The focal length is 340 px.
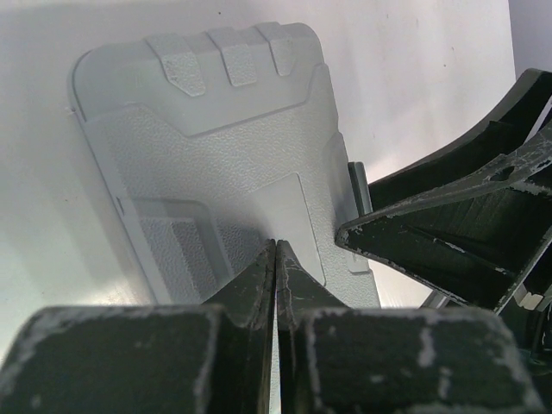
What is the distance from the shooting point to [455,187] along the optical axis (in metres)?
0.15

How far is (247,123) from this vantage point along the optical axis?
14.2 cm

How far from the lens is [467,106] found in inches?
14.70

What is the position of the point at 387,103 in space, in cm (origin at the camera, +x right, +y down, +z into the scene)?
(9.1, -8.7, 27.9)

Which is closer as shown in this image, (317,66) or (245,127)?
(245,127)

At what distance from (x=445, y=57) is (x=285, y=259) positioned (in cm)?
32.2

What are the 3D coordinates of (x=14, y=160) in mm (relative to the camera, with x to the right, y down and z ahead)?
(-103, -18, 129)

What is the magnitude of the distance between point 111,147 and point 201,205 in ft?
0.12

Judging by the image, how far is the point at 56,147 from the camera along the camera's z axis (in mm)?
138

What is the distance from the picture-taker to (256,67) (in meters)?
0.14

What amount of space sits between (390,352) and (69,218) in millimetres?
149

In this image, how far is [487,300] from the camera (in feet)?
0.51

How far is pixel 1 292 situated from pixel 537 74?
0.26m

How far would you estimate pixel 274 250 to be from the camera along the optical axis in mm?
131

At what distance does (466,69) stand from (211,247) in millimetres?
368

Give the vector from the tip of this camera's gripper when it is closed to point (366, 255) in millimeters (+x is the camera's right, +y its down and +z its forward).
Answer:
(48, 6, 25)

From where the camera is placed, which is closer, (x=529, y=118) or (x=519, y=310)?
(x=529, y=118)

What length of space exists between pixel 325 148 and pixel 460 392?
5.90 inches

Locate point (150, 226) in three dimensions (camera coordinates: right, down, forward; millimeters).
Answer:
(-47, 7, 122)

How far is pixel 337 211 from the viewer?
180 mm

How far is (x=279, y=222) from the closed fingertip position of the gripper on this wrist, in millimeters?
14

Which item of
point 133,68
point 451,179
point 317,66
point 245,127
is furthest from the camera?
point 451,179

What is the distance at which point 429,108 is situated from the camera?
0.32m

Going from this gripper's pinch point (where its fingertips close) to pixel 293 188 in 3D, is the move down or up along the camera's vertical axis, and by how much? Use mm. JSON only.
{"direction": "up", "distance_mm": 28}

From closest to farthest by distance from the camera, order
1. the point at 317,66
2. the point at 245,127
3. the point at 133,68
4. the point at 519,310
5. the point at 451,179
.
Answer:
the point at 133,68 → the point at 245,127 → the point at 317,66 → the point at 451,179 → the point at 519,310

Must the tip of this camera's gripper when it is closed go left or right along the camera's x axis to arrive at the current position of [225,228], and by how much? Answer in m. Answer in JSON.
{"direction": "left", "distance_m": 0.020}

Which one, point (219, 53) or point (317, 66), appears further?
point (317, 66)
